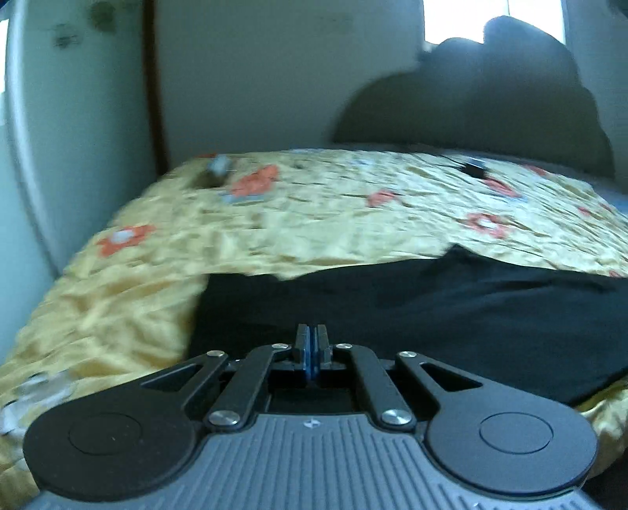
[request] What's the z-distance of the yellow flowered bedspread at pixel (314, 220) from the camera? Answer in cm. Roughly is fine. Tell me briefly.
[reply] Close to 45 centimeters.
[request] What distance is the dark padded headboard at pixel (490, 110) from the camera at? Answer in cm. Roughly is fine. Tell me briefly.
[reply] Its depth is about 110 centimeters.
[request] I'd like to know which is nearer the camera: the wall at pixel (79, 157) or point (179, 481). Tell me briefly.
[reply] Point (179, 481) is nearer.
